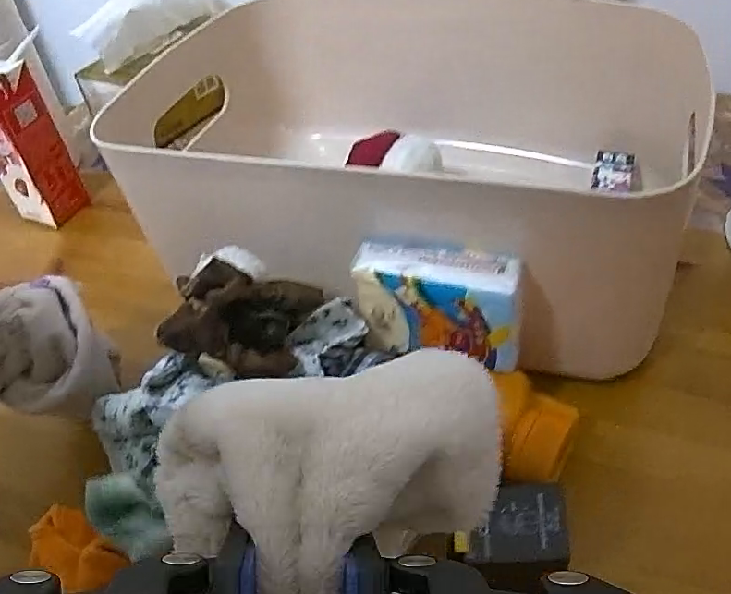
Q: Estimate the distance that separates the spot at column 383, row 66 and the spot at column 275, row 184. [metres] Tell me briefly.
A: Just about 0.208 m.
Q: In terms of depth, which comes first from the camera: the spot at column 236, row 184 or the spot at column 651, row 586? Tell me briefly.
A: Looks like the spot at column 651, row 586.
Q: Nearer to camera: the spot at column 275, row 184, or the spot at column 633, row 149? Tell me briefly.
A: Should be the spot at column 275, row 184.
